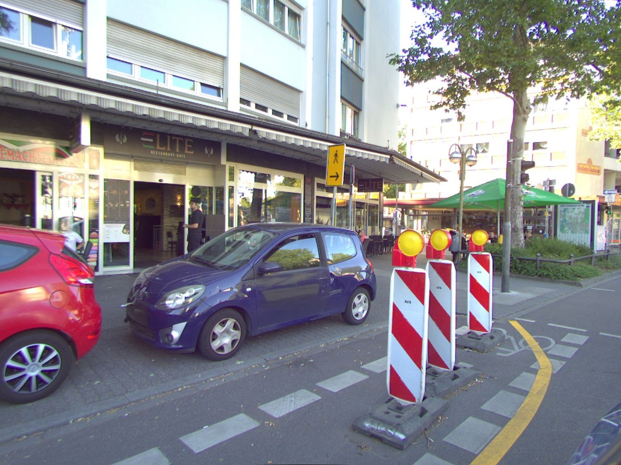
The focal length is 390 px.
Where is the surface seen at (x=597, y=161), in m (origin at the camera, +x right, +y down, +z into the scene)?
(22.47, -5.35, 30.52)

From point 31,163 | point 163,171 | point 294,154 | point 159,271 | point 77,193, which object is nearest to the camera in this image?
point 159,271

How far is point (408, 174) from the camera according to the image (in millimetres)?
18680

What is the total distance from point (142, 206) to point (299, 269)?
15745 millimetres

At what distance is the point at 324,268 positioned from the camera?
5.30m

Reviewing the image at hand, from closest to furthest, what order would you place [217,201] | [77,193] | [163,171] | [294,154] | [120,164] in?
[77,193], [120,164], [163,171], [217,201], [294,154]

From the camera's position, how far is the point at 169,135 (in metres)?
9.65

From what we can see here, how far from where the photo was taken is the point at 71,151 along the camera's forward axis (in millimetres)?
8186

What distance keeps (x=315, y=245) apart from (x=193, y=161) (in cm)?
668

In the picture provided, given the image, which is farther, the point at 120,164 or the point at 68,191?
the point at 120,164

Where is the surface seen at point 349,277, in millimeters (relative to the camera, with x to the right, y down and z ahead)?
(567, 629, 5602)

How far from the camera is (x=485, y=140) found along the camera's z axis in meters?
32.4

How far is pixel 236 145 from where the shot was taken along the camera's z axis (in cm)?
1100

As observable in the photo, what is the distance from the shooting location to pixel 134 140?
9.04m

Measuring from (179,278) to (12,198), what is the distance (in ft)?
36.4

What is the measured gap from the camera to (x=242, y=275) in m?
4.39

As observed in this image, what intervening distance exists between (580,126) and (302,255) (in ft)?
105

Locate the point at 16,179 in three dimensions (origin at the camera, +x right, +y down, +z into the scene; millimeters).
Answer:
(-9296, -1598, 11983)

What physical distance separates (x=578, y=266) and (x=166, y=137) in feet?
37.1

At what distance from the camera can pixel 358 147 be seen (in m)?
11.3

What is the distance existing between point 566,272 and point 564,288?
162 centimetres

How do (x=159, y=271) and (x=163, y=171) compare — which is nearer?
(x=159, y=271)
